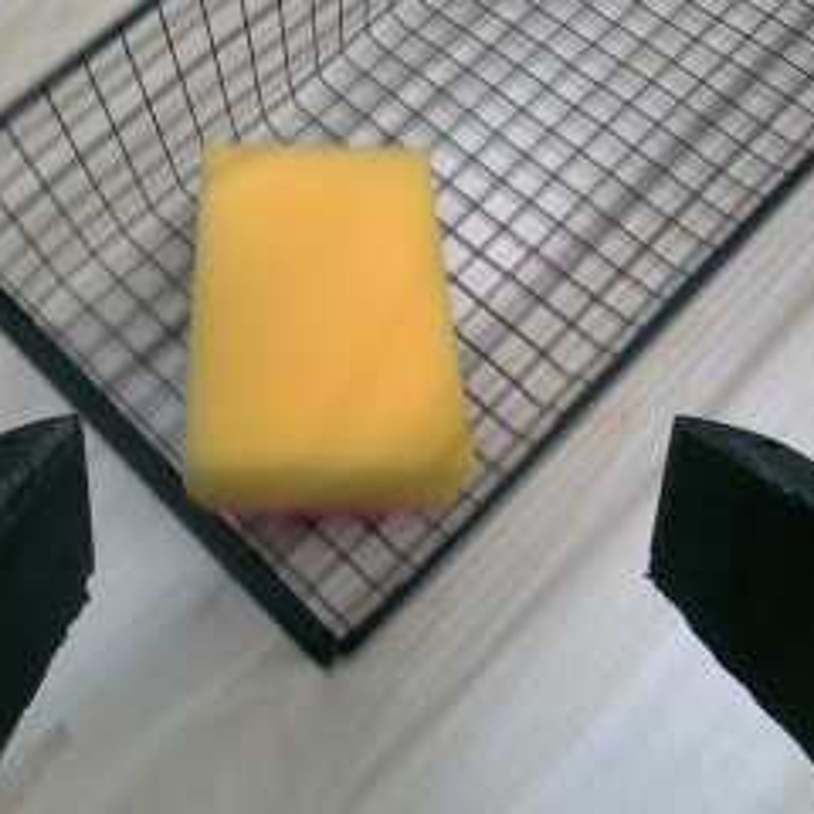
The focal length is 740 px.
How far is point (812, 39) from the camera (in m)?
0.262
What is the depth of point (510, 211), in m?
0.247
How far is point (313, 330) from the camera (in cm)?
18.8
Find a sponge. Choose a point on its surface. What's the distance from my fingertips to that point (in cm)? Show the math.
Where the fingertips would meet: at (371, 456), depth ~ 11.4 cm
Sponge: at (327, 323), depth ~ 18.9 cm
Ahead = object depth - fingertip depth = 18.9 - 11.4 = 7.5 cm
Right of the fingertips ~ -0.5 cm
Down from the fingertips ~ -2.9 cm
Total distance = sqrt(ahead**2 + right**2 + down**2) = sqrt(7.5**2 + (-0.5)**2 + (-2.9)**2) = 8.1 cm
